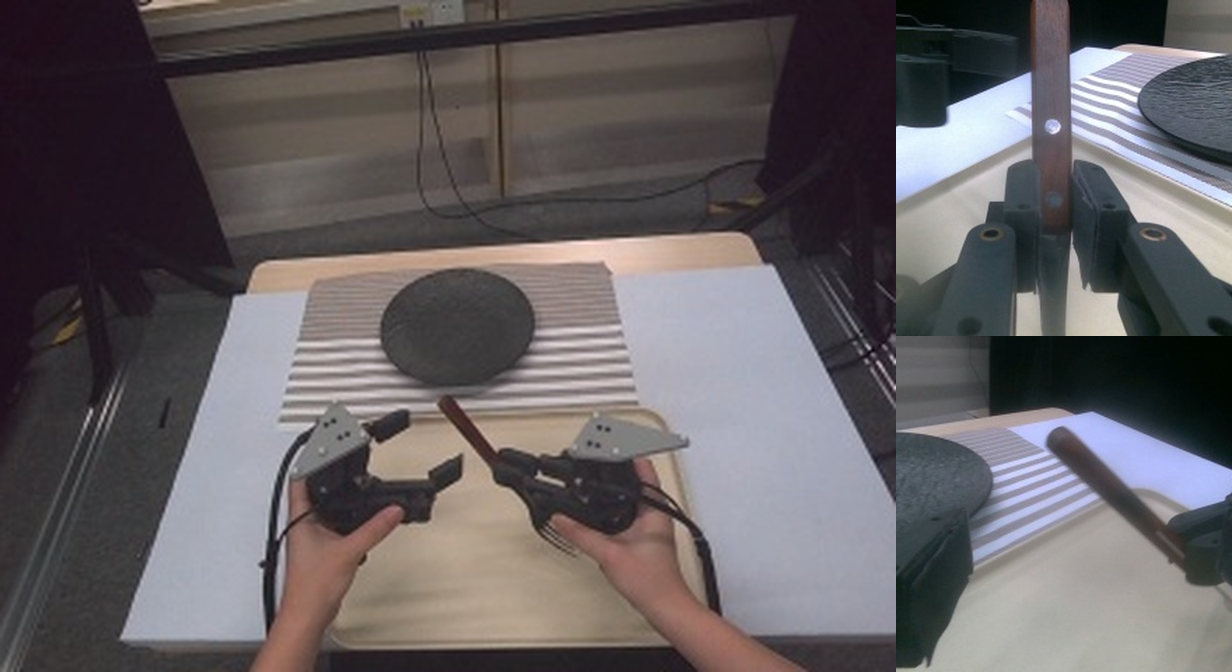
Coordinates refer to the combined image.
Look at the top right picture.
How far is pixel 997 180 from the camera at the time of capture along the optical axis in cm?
27.7

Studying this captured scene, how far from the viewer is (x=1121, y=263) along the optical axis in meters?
0.077

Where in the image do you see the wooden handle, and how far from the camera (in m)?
(1050, 105), 0.093 m

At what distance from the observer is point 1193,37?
1.506 m

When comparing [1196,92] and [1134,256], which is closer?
[1134,256]

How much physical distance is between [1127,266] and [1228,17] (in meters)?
1.601

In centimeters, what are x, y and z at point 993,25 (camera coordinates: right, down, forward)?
(-18.9, -37.8, 78.9)

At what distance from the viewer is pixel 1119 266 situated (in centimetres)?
7.7

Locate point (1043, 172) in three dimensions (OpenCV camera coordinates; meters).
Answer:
(-0.006, 0.001, 0.088)

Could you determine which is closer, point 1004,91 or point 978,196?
point 978,196

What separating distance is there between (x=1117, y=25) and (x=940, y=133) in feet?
3.020

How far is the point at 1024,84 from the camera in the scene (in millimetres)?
473

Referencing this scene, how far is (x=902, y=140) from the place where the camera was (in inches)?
14.96

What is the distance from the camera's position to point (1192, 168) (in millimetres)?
256

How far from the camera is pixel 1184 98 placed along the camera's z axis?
1.100 feet

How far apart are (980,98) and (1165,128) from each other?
0.291 meters

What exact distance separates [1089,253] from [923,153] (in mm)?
319

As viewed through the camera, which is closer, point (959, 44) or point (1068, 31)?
point (1068, 31)
